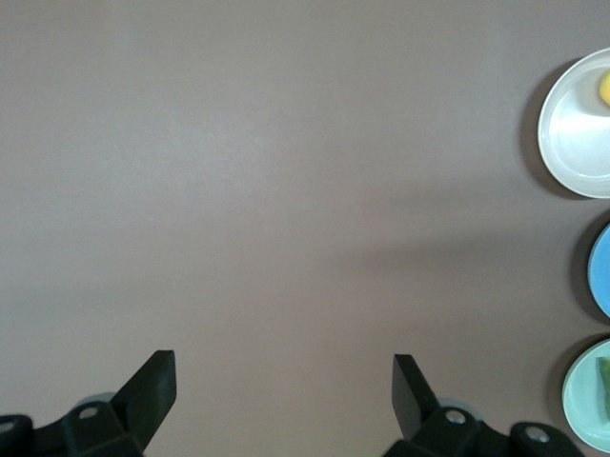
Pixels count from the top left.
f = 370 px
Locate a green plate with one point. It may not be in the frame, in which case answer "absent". x=579, y=394
